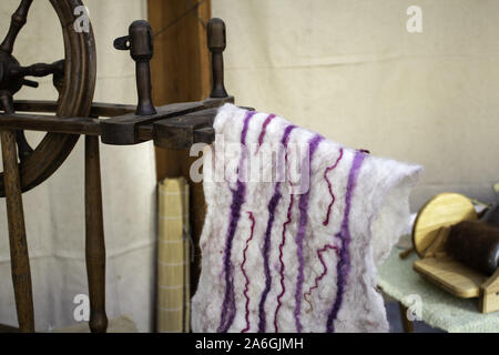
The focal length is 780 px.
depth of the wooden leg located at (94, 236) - 176 cm
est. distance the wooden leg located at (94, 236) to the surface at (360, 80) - 151 cm
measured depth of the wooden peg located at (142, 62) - 147 cm
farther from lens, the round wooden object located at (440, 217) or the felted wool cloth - the round wooden object
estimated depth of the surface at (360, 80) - 295 cm
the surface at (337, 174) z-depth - 129 cm
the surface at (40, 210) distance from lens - 284 cm
